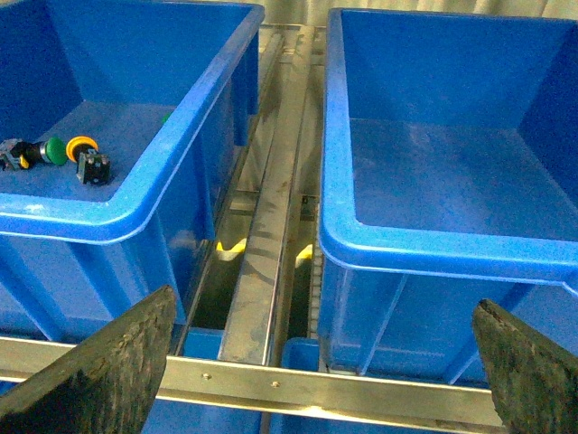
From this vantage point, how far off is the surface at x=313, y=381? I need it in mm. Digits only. 264
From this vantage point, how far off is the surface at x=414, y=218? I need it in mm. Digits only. 454
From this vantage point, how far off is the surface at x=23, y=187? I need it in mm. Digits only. 450
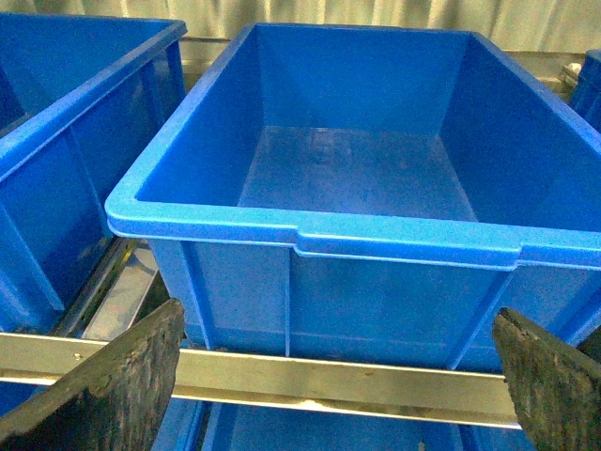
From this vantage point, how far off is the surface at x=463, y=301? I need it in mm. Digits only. 238
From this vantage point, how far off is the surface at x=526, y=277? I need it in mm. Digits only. 228
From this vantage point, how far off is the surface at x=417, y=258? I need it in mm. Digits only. 192
